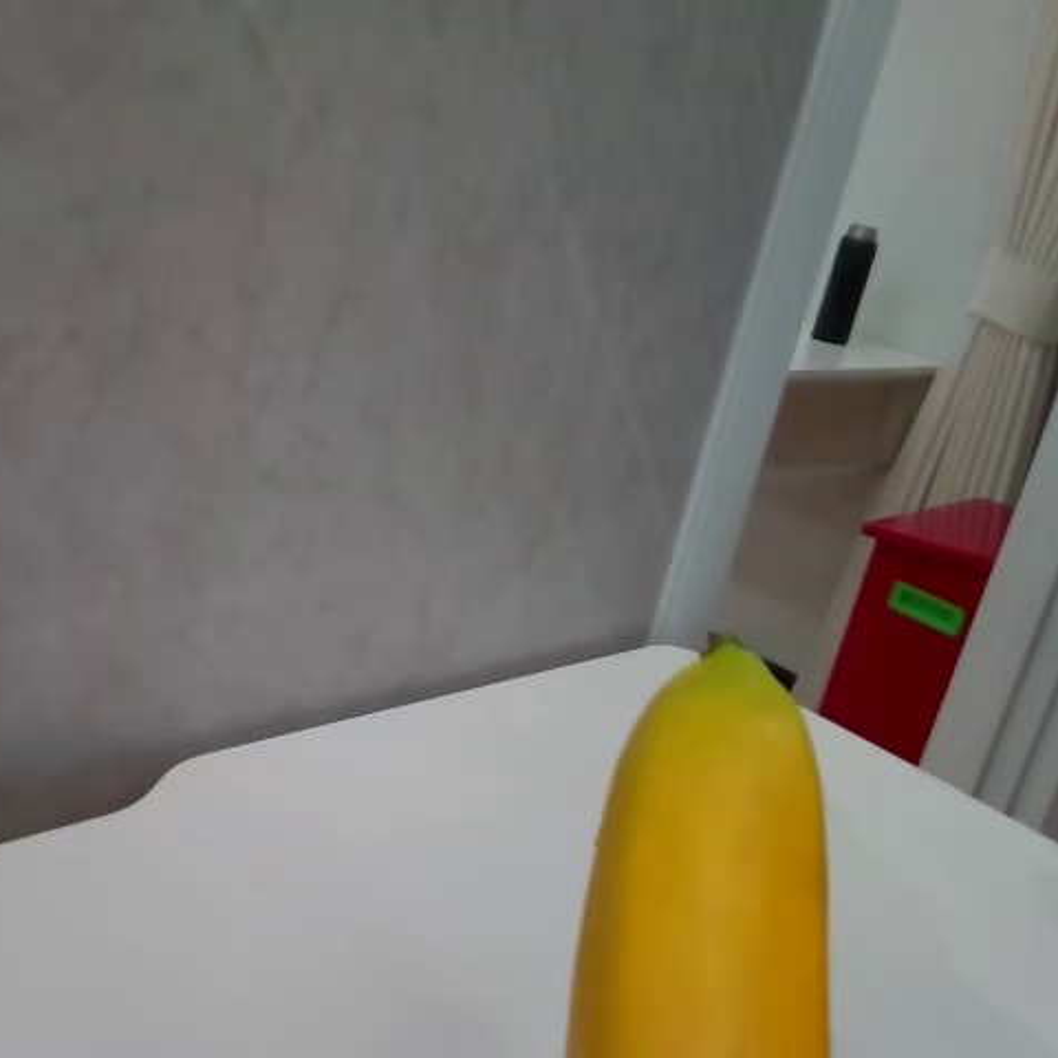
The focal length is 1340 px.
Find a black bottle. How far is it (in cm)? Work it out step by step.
Pixel: (847, 285)
Endpoints: (829, 342), (864, 226)
Apparent span = sqrt((864 - 829)**2 + (342 - 226)**2) = 121 px
Real span ~ 15.6 cm
Distance from the camera = focal length * real span / apparent span = 1340 * 15.6 / 121 = 172.8 cm
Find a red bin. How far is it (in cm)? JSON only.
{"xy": [922, 618], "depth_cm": 161.5}
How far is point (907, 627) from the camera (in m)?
1.63
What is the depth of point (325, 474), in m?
0.58
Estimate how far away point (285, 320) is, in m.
0.53
